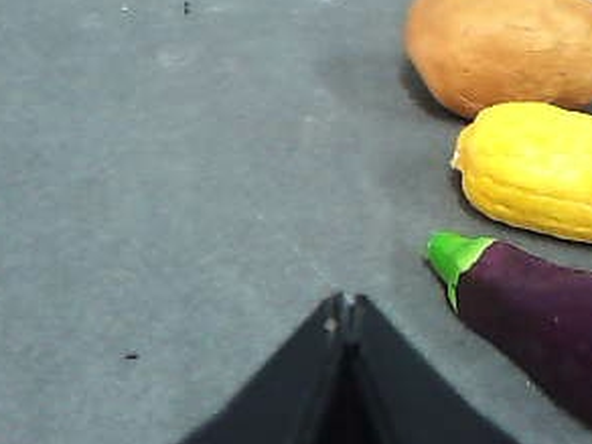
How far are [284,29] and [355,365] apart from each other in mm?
372

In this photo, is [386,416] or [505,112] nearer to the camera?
[386,416]

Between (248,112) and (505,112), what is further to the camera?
(248,112)

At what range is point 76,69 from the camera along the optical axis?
430mm

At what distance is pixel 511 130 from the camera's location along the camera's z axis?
1.026ft

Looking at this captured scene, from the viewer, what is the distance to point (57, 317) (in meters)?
0.300

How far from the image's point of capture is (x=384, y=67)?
0.429m

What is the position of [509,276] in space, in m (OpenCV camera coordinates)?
(0.064, 0.016, 0.273)

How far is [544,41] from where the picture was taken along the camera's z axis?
354mm

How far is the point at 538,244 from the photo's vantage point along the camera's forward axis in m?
0.324

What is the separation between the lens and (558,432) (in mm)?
260

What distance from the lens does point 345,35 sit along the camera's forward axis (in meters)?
0.457

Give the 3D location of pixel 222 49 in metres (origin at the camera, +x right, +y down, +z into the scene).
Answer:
(-0.036, -0.084, 0.446)

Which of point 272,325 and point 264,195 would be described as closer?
point 272,325

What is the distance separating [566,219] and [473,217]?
0.124 feet

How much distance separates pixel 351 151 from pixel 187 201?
72 mm

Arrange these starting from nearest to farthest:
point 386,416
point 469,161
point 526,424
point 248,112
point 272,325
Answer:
1. point 386,416
2. point 526,424
3. point 272,325
4. point 469,161
5. point 248,112

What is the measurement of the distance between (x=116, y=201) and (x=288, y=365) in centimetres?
25.0

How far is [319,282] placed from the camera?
310 millimetres

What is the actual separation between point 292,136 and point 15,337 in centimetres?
14.2

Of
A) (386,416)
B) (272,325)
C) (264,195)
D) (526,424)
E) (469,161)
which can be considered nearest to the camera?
(386,416)

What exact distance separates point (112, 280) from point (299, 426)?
22.8 cm

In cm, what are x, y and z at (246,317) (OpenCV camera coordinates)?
(-1.6, 3.0, 29.9)
